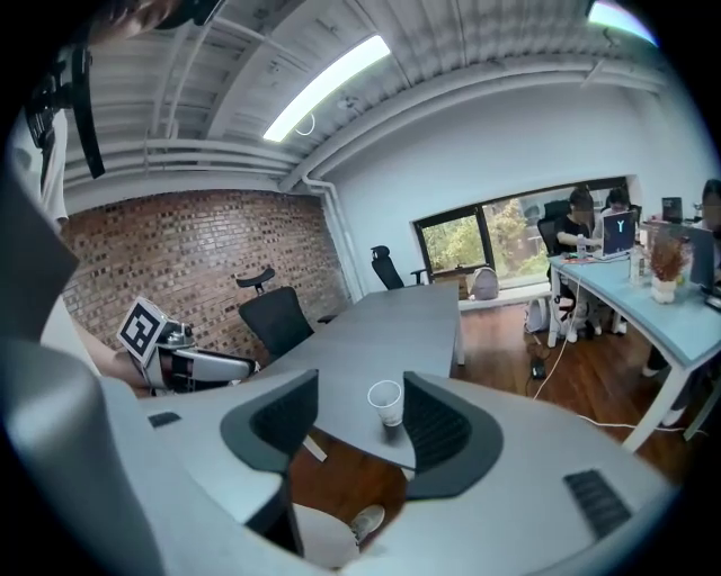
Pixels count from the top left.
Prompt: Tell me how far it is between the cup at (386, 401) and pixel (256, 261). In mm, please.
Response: 1960 millimeters

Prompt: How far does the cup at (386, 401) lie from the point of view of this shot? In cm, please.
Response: 35 centimeters

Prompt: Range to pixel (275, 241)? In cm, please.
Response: 197 centimeters

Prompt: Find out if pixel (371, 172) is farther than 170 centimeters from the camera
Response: Yes

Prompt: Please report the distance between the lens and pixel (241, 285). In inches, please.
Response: 46 inches

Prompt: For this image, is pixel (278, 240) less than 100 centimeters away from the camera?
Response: No

